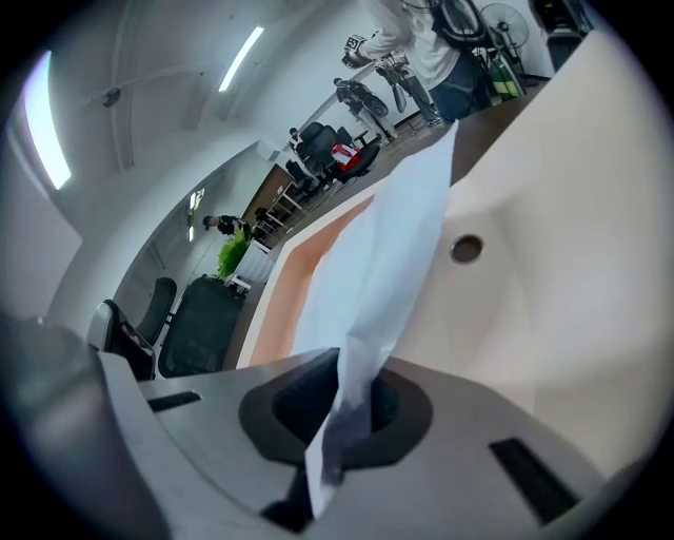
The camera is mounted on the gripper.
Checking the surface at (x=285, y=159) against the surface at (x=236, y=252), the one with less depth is the surface at (x=236, y=252).
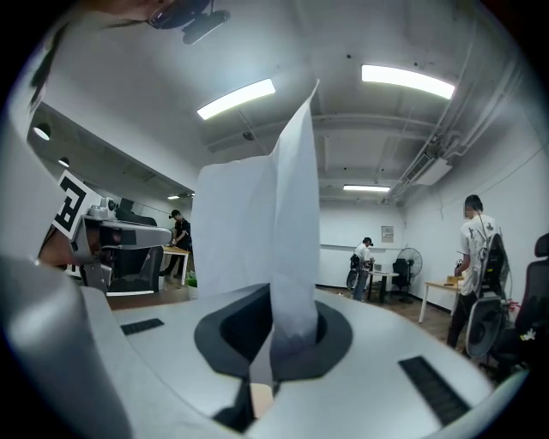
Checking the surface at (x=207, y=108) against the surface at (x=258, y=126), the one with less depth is the surface at (x=207, y=108).
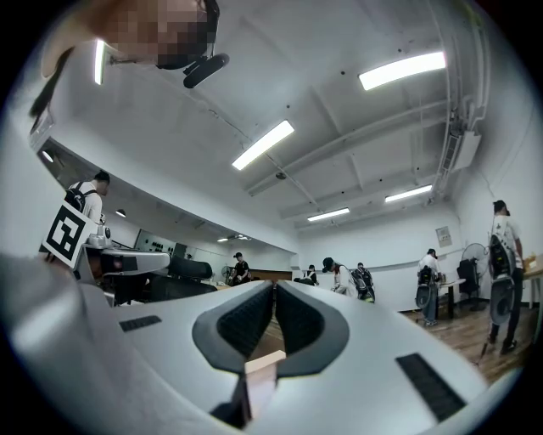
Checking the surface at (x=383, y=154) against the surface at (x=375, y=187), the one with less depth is the surface at (x=383, y=154).
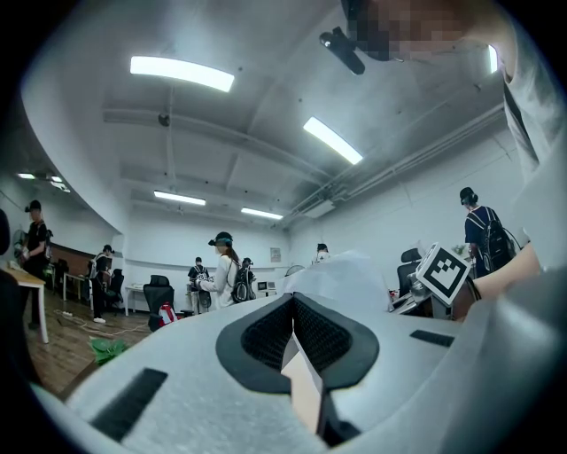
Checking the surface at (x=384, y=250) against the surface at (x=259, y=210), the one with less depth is the surface at (x=384, y=250).
